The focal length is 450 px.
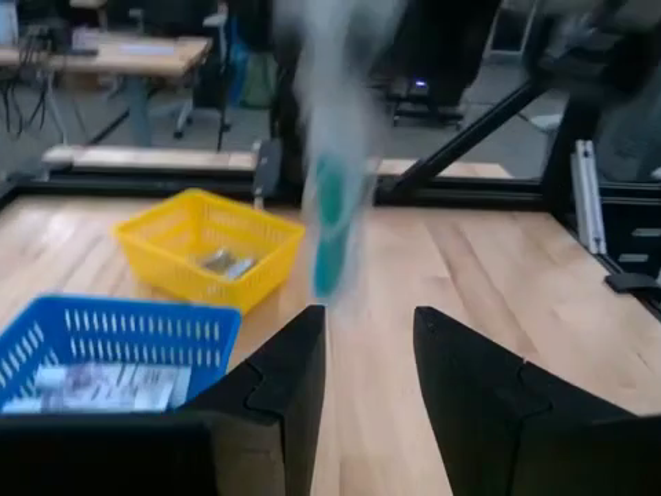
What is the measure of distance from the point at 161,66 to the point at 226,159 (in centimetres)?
123.5

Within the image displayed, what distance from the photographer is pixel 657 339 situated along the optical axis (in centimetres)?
41.7

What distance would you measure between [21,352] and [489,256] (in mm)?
463

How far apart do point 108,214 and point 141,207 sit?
40mm

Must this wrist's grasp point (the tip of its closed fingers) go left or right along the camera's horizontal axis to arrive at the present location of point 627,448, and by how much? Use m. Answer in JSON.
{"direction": "right", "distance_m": 0.016}

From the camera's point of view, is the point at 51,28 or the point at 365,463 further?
the point at 51,28

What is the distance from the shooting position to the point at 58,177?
0.598 metres

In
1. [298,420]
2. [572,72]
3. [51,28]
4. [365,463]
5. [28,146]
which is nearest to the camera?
[298,420]

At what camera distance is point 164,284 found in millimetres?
419

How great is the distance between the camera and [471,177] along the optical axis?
68.4 centimetres

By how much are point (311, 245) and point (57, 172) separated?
14.84 inches

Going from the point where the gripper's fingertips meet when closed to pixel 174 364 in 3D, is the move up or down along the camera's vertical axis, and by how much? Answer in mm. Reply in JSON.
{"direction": "down", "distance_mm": 69}

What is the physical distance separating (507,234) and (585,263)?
0.096m

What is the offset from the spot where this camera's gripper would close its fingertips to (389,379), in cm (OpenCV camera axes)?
(3.6, 8.5, 24.5)

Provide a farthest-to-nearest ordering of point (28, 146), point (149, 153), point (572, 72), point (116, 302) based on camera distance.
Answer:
point (28, 146), point (149, 153), point (116, 302), point (572, 72)

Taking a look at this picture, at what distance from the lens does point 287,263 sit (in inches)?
17.15

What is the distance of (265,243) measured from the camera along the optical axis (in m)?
0.462

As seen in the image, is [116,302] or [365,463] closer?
[365,463]

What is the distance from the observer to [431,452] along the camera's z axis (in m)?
0.301

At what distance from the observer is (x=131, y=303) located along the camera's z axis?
0.323 meters

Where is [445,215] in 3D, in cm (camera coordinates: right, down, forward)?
(15.7, -4.4, 60.9)

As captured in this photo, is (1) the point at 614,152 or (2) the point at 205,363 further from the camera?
(1) the point at 614,152

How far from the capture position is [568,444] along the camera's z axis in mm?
48

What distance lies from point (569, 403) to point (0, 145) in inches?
140.84

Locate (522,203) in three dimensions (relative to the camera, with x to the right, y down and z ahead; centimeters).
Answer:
(27.5, -6.4, 63.8)

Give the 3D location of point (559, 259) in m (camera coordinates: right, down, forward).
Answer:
(0.275, 0.014, 0.533)

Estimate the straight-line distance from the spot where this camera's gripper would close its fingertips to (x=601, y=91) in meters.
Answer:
0.116
